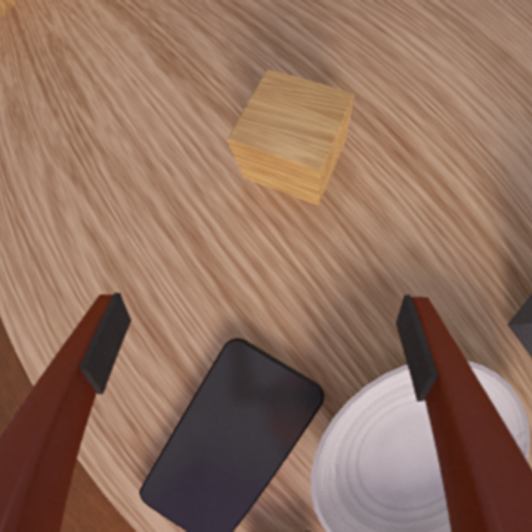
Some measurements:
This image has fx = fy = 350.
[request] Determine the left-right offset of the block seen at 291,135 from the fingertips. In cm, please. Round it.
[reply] Right by 1 cm
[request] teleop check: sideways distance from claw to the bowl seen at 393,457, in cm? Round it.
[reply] Right by 8 cm
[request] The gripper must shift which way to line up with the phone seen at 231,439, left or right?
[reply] Left
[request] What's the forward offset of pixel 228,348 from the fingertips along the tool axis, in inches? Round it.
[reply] Around 2 in
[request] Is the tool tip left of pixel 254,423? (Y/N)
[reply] N
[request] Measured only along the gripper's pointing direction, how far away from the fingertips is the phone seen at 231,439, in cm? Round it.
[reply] Around 1 cm
